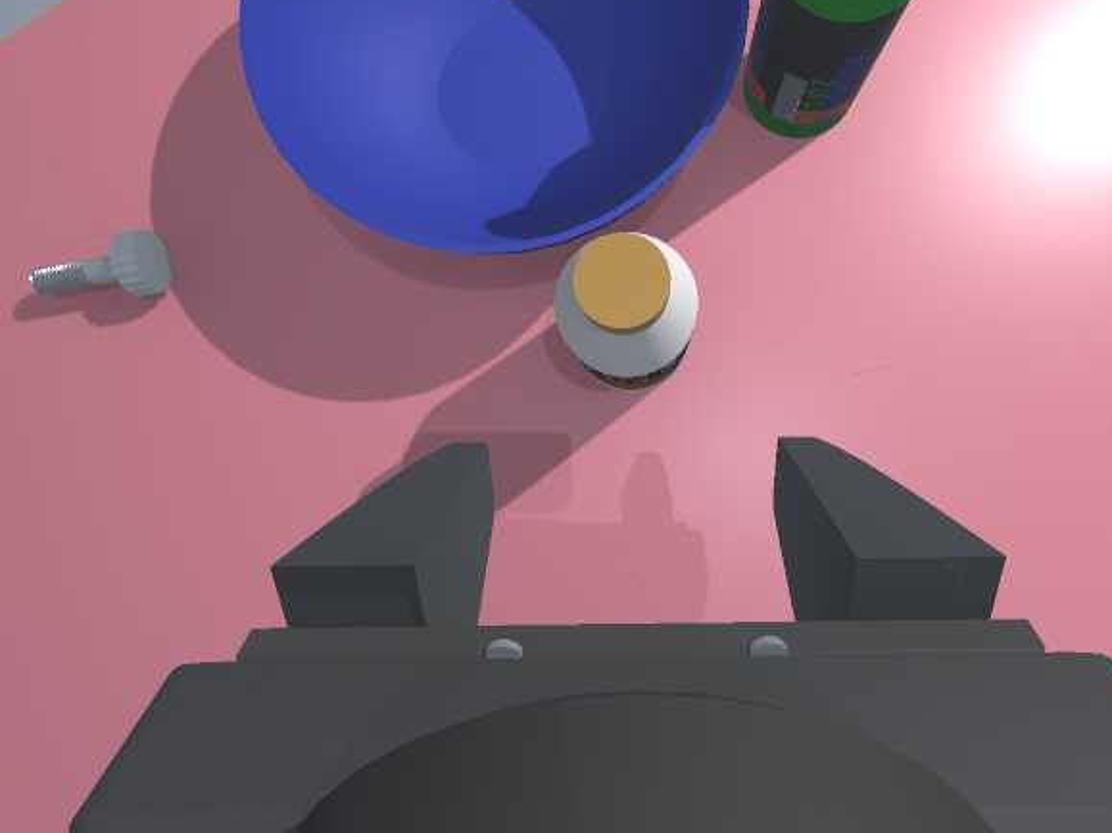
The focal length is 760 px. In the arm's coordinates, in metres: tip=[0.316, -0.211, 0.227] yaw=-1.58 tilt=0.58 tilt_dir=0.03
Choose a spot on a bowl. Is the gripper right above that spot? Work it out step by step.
Bowl: at (492, 62)
Going straight down, the gripper lands at: (643, 464)
Offset right in the image ≈ -0.066 m
Offset up in the image ≈ 0.187 m
Image right, in the arm's axes = (cos(yaw), sin(yaw)) = (cos(-1.58), sin(-1.58)) = (-0.009, -1.000)
Image up, in the arm's axes = (-sin(yaw), cos(yaw)) = (1.000, -0.009)
Move = offset right × image right + offset up × image up = -0.066 × (-0.009, -1.000) + 0.187 × (1.000, -0.009) = (0.188, 0.064) m
New position = tip + move = (0.316, -0.211) + (0.188, 0.064) = (0.504, -0.147) m
Length of the move = √(0.188² + 0.064²) = 0.199 m
Lined up (within 0.02 m)? 0.199 ≥ 0.02, so no
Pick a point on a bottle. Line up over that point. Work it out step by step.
Bottle: at (627, 306)
Going straight down, the gripper lands at: (643, 464)
Offset right in the image ≈ -0.002 m
Offset up in the image ≈ 0.049 m
Image right, in the arm's axes = (cos(yaw), sin(yaw)) = (cos(-1.58), sin(-1.58)) = (-0.009, -1.000)
Image up, in the arm's axes = (-sin(yaw), cos(yaw)) = (1.000, -0.009)
Move = offset right × image right + offset up × image up = -0.002 × (-0.009, -1.000) + 0.049 × (1.000, -0.009) = (0.049, 0.002) m
New position = tip + move = (0.316, -0.211) + (0.049, 0.002) = (0.365, -0.209) m
Length of the move = √(0.049² + 0.002²) = 0.049 m
Lined up already (within 0.02 m)? 0.049 ≥ 0.02, so no
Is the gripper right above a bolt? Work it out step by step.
Bolt: at (125, 263)
Going straight down, the gripper lands at: (643, 464)
Offset right in the image ≈ -0.221 m
Offset up in the image ≈ 0.090 m
Image right, in the arm's axes = (cos(yaw), sin(yaw)) = (cos(-1.58), sin(-1.58)) = (-0.009, -1.000)
Image up, in the arm's axes = (-sin(yaw), cos(yaw)) = (1.000, -0.009)
Move = offset right × image right + offset up × image up = -0.221 × (-0.009, -1.000) + 0.090 × (1.000, -0.009) = (0.092, 0.220) m
New position = tip + move = (0.316, -0.211) + (0.092, 0.220) = (0.408, 0.009) m
Length of the move = √(0.092² + 0.220²) = 0.238 m
Lined up (within 0.02 m)? 0.238 ≥ 0.02, so no
